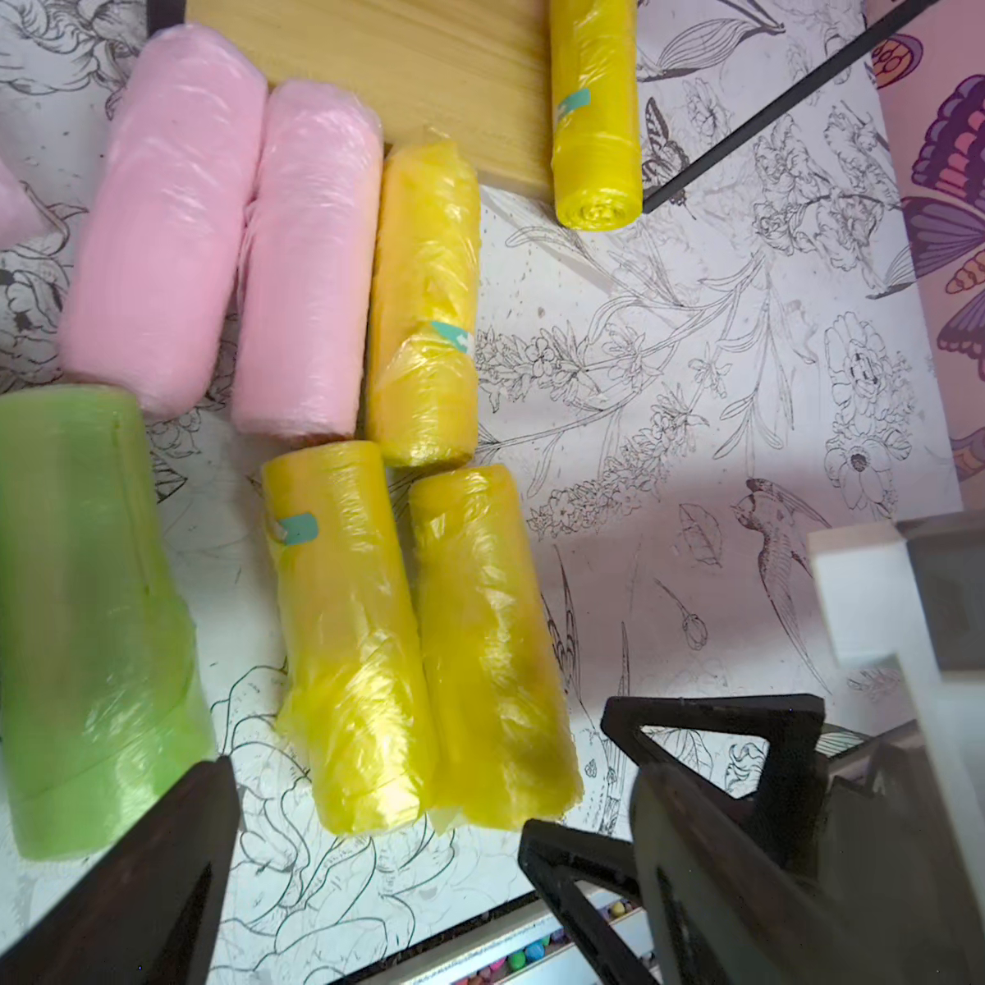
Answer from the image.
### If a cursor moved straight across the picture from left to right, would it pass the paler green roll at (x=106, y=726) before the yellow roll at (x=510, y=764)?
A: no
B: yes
B

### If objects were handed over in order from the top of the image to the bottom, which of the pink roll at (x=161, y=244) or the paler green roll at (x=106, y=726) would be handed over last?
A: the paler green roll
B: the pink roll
A

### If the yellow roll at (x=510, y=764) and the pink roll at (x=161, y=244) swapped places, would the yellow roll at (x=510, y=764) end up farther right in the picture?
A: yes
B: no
B

